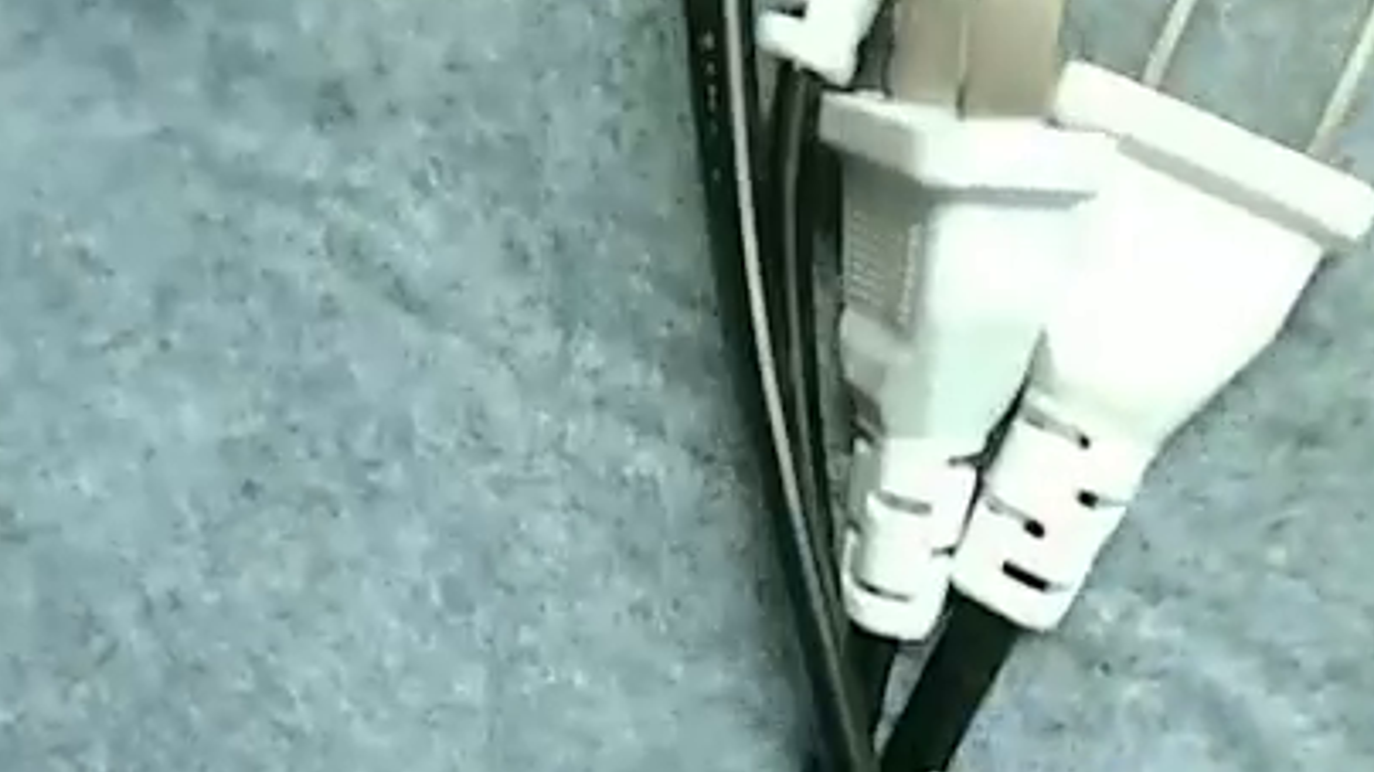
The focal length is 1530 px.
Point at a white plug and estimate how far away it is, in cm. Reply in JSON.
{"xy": [1212, 222], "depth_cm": 9.9}
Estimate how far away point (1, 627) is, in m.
0.119
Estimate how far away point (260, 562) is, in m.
0.116
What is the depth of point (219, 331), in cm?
11.3
